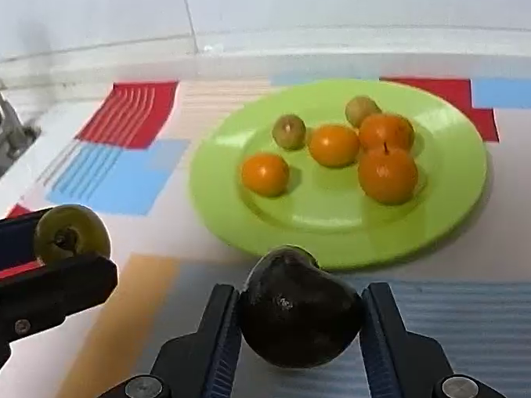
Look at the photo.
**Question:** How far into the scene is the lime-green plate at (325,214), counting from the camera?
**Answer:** 32.7 cm

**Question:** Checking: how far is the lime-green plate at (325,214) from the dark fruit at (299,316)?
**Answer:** 22.2 cm

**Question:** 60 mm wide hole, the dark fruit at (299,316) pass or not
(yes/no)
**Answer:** yes

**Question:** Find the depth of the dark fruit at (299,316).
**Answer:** 10.6 cm

